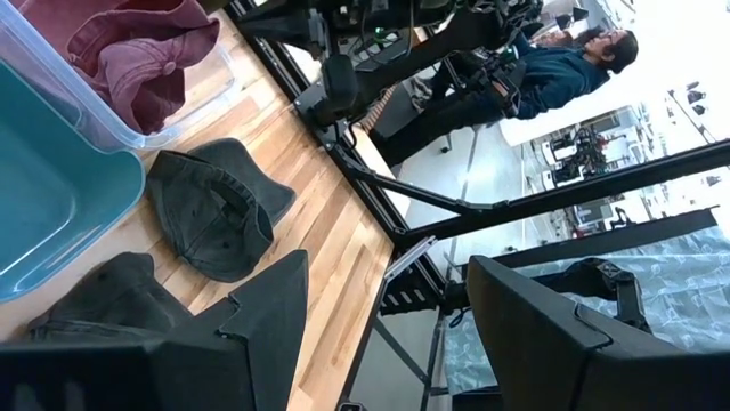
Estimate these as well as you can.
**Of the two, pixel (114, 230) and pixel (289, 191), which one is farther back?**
pixel (289, 191)

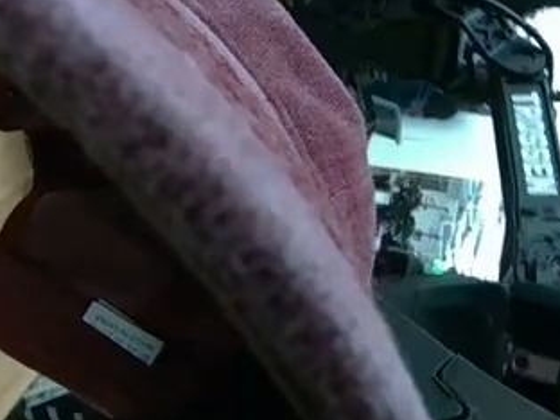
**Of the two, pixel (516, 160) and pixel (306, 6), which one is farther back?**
pixel (306, 6)

